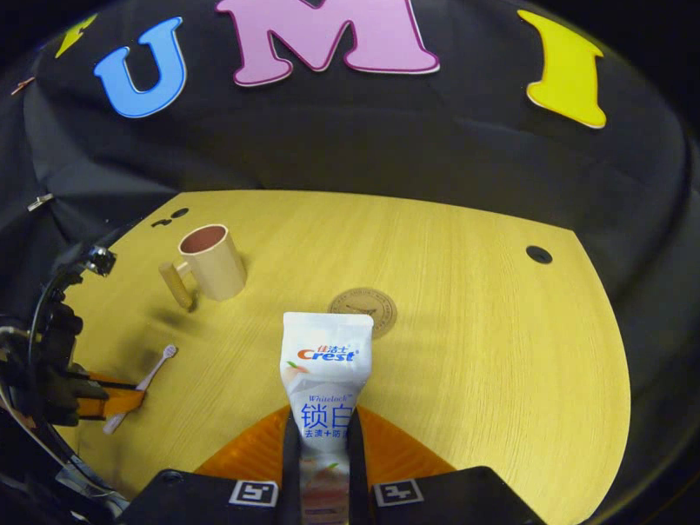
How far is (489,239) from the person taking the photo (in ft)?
1.593

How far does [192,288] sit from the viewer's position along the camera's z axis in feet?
1.375

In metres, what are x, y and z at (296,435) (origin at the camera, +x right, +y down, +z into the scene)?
(-0.022, 0.088, 0.103)

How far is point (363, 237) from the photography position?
51.0 cm

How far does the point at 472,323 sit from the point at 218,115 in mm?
659

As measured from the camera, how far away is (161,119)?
0.500 meters

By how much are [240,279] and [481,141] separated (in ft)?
1.644

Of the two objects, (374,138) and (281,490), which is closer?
(281,490)

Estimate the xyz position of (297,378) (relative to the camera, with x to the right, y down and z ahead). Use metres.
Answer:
(-0.023, 0.060, 0.117)

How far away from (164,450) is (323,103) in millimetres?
653

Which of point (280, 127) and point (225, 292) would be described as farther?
point (280, 127)

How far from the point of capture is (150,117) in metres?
0.491

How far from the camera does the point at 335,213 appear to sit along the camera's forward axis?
59.2 centimetres

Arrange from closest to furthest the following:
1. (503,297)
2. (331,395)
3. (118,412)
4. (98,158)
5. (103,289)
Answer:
(331,395) < (118,412) < (503,297) < (103,289) < (98,158)

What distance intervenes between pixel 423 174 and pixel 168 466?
67.6 cm

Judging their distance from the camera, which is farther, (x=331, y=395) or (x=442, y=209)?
(x=442, y=209)

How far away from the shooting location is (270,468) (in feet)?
0.235

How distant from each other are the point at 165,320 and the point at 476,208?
0.648 m

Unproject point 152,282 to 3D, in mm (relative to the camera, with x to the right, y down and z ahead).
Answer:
(-381, 37, 446)

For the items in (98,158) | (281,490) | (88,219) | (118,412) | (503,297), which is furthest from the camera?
(88,219)

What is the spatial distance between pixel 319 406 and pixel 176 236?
2.063 feet

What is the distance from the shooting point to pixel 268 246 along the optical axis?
50.7 cm

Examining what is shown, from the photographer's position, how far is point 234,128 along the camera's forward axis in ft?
1.716
